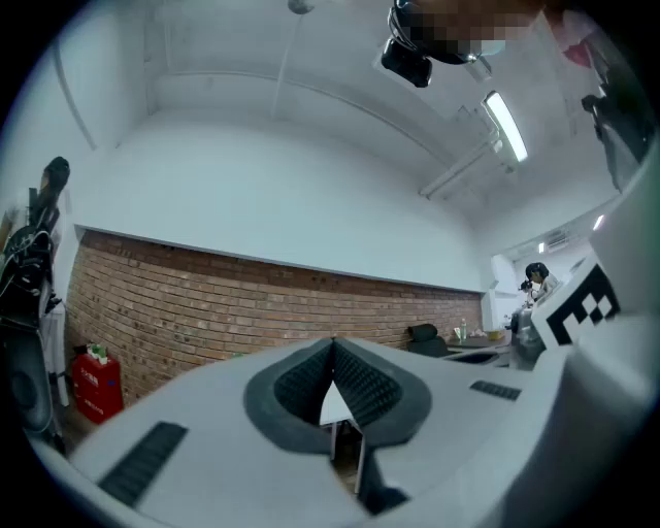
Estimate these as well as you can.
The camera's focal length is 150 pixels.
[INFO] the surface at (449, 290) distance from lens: 1.79 m
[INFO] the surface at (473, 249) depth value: 2.29 m
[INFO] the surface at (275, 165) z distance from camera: 1.13 m
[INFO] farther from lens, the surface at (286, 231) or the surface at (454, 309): the surface at (454, 309)
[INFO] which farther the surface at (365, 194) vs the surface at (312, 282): the surface at (365, 194)
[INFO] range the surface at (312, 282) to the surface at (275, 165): 1.01 m
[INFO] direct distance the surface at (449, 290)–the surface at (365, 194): 1.66 m
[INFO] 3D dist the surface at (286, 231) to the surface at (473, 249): 3.21 m
